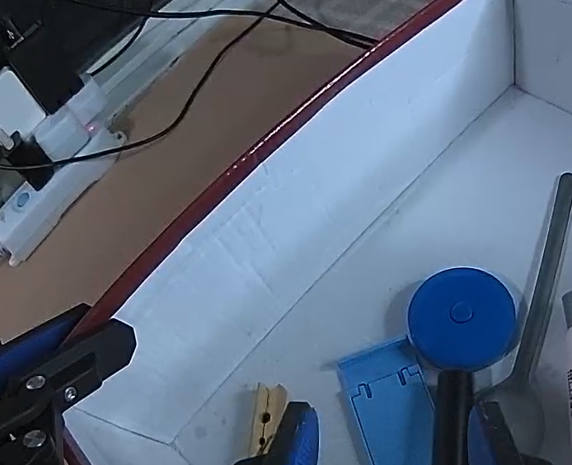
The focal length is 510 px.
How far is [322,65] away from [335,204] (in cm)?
17.4

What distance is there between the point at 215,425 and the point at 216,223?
0.109 m

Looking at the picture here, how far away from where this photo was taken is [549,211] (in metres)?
0.241

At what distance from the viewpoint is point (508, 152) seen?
27.1 cm

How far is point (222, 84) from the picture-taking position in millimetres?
403

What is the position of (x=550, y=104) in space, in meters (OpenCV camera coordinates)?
(0.162, -0.085, 0.282)

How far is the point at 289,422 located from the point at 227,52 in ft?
1.260

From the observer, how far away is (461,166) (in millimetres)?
275

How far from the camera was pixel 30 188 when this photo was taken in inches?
15.03

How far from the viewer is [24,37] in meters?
0.338

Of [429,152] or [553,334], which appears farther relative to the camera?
[429,152]

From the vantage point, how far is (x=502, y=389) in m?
0.199

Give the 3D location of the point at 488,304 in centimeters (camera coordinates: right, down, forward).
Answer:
(9.0, 3.2, 21.3)

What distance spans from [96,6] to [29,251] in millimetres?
238

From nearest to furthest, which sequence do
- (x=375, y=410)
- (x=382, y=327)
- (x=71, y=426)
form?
(x=71, y=426) < (x=375, y=410) < (x=382, y=327)

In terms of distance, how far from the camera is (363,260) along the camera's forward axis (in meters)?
0.263

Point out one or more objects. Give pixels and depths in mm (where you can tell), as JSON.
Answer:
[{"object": "wooden clothespin", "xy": [268, 414]}, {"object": "round blue case", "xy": [460, 319], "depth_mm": 214}, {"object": "grey file", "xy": [546, 282], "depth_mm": 219}, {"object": "black cylinder", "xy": [453, 426], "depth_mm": 190}, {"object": "blue folding stand", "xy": [386, 422], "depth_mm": 208}, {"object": "box", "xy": [258, 175], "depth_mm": 197}]

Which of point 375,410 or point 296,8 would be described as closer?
point 375,410
